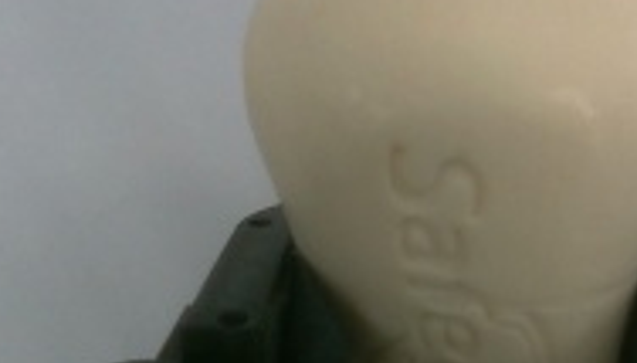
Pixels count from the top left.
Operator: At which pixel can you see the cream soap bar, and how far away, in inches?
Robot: x=486, y=242, 3 inches
